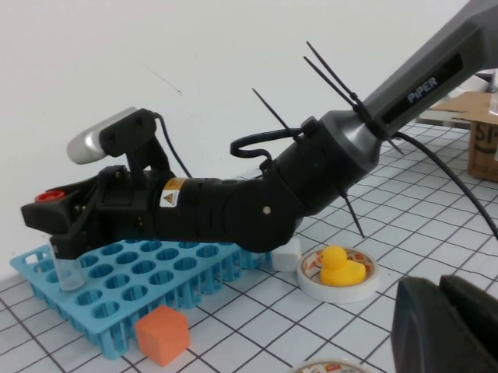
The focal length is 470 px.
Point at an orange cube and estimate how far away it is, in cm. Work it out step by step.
Pixel: (163, 337)
Opposite edges: (140, 350), (186, 318)
Apparent size = √((186 − 140)² + (350 − 318)²) = 56 px
Real size ≈ 5.2 cm
Distance = focal length × real size ÷ apparent size = 470 × 5.2 ÷ 56 = 43.6 cm
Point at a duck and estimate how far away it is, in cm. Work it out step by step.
Pixel: (339, 271)
Opposite edges: (322, 266), (364, 266)
Apparent size = 364 − 322 = 42 px
Real size ≈ 4.7 cm
Distance = focal length × real size ÷ apparent size = 470 × 4.7 ÷ 42 = 52.6 cm
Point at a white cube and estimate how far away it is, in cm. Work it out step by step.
Pixel: (285, 256)
Opposite edges: (271, 254), (300, 254)
Apparent size = 300 − 271 = 29 px
Real size ≈ 3.4 cm
Distance = focal length × real size ÷ apparent size = 470 × 3.4 ÷ 29 = 55.1 cm
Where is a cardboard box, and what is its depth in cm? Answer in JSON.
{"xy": [469, 108], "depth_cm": 78.0}
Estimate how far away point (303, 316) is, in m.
0.492
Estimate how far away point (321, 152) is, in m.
0.370
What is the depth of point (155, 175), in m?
0.428
